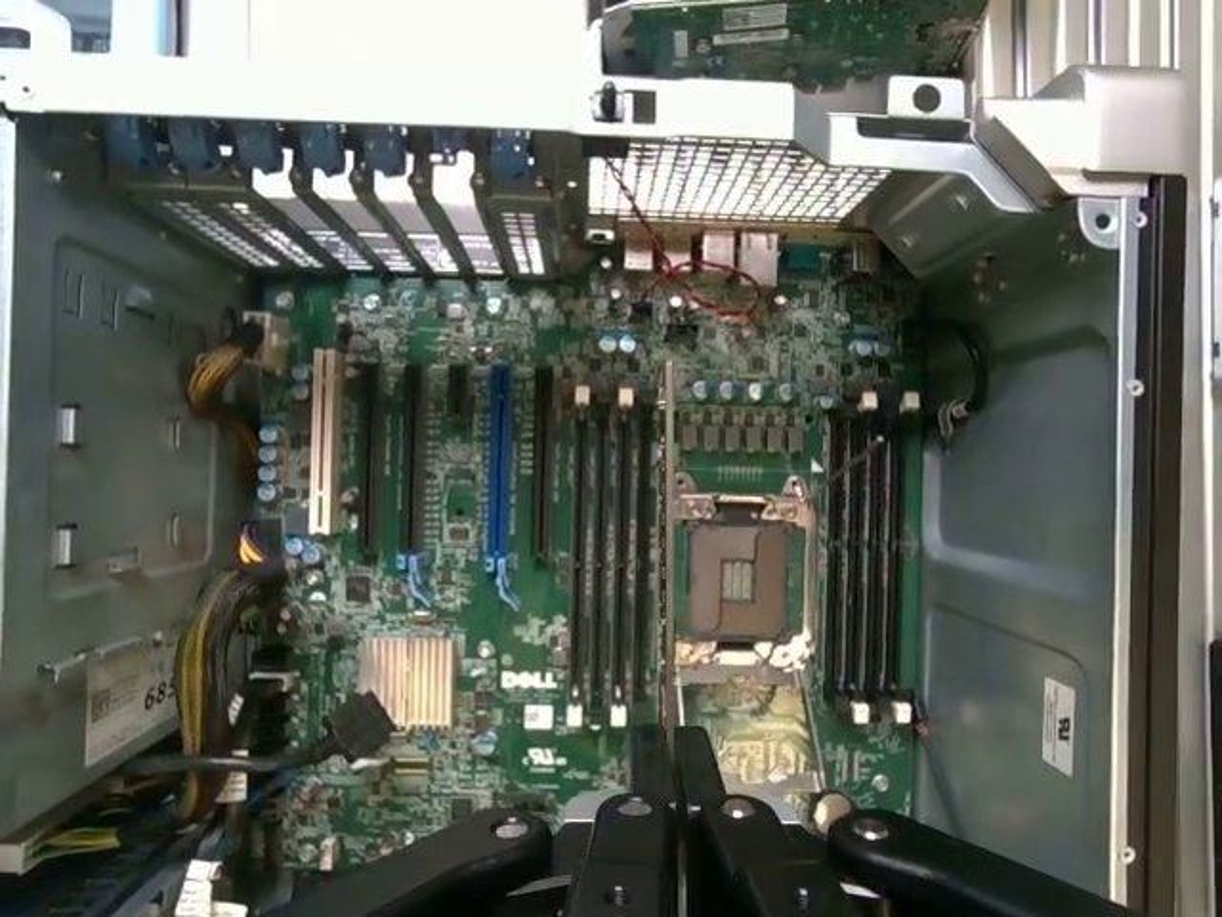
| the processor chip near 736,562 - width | 0.047m |
